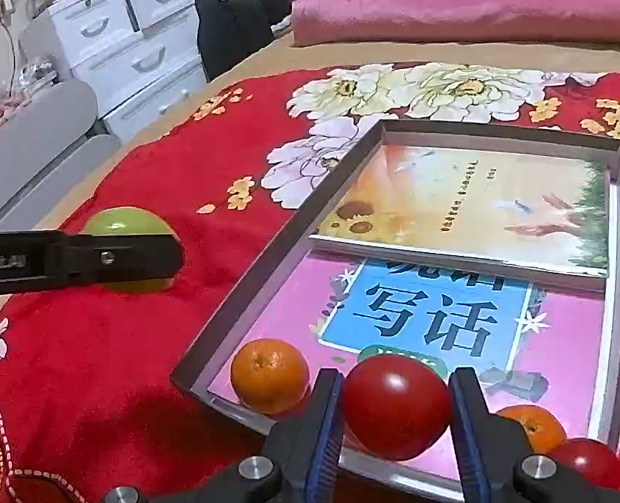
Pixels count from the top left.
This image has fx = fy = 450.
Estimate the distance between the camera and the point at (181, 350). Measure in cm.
29.9 centimetres
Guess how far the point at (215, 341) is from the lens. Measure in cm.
26.6 centimetres
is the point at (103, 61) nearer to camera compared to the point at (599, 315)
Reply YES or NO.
NO
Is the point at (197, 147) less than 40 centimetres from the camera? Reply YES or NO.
NO
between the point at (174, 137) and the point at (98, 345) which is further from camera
the point at (174, 137)
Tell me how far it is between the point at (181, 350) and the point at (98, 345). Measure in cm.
8.0 centimetres
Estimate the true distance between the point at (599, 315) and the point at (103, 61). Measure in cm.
146.8 centimetres
